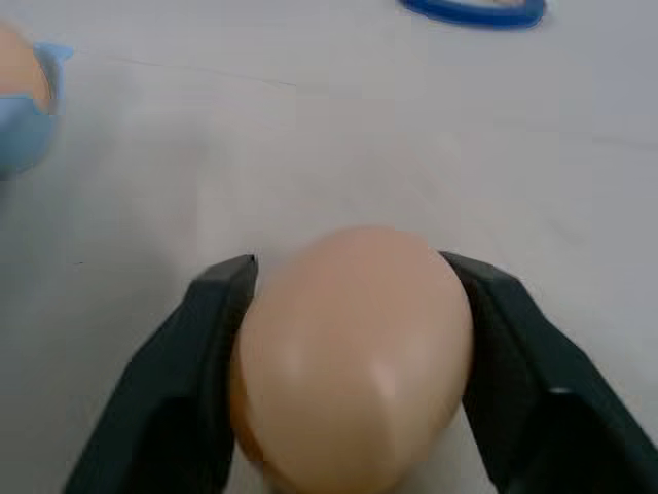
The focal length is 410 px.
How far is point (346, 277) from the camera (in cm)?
7.0
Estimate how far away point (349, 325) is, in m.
0.063
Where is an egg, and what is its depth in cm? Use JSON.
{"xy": [351, 359], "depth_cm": 6.0}
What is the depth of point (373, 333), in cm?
6.3
